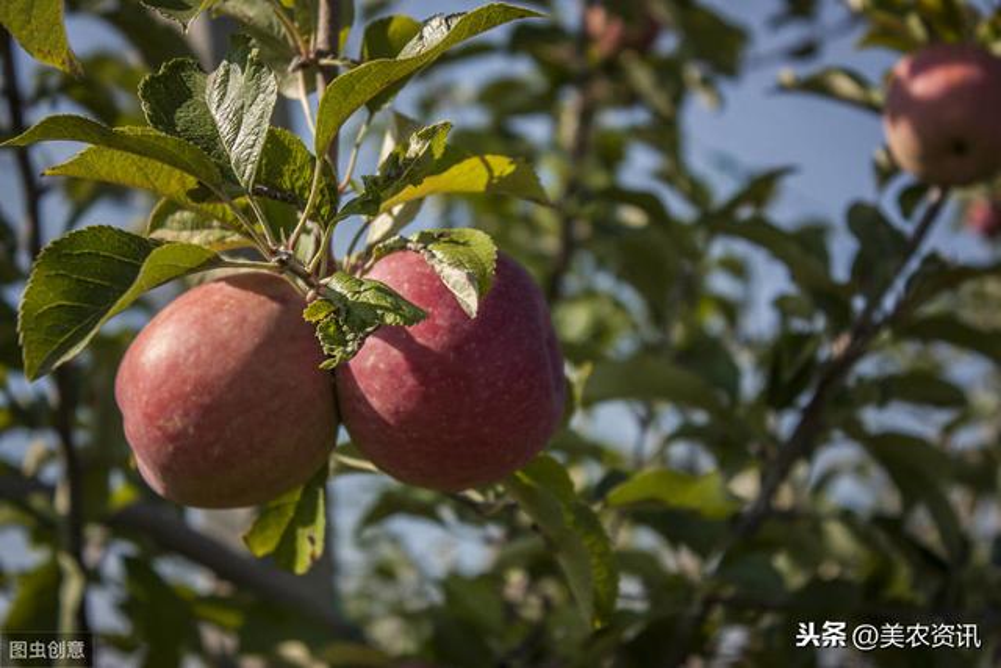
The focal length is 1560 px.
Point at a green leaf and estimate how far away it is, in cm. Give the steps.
Position in the image: (93, 288)
Edges: (19, 334), (199, 246)
Span in pixels = √((199 − 19)² + (334 − 246)²) = 200 px
Actual span ≈ 6.8 cm
Depth = focal length × actual span / span in pixels = 1560 × 6.8 / 200 = 53.0 cm
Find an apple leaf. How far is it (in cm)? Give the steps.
Position in the image: (141, 179)
Edges: (46, 169), (238, 221)
Span in pixels = √((238 − 46)² + (221 − 169)²) = 199 px
Actual span ≈ 7.2 cm
Depth = focal length × actual span / span in pixels = 1560 × 7.2 / 199 = 56.4 cm
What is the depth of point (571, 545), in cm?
64.4
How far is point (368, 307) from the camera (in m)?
0.522
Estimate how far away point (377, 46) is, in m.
0.642
